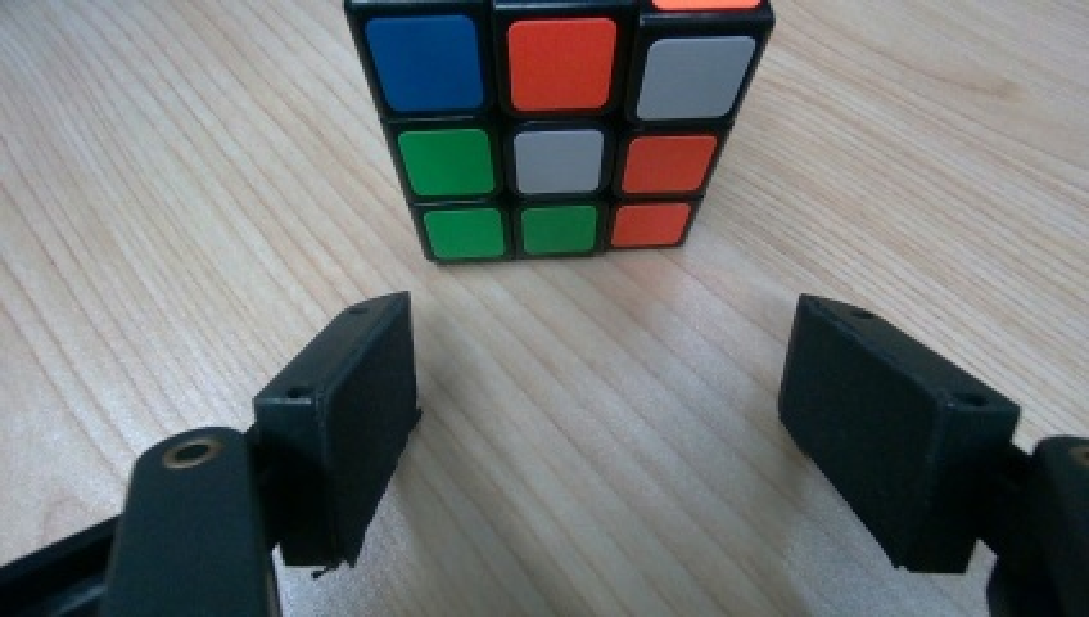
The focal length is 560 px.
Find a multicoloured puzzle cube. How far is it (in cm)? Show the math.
Location: (561, 122)
Edges: (383, 131), (728, 131)
Size in the image = 728 − 383 = 345 px
Actual size ≈ 4.9 cm
Depth = focal length × actual size ÷ size in the image = 560 × 4.9 ÷ 345 = 8.0 cm
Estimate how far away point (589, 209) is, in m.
0.095
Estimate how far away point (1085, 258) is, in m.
0.120
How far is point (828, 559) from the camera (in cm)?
9.1
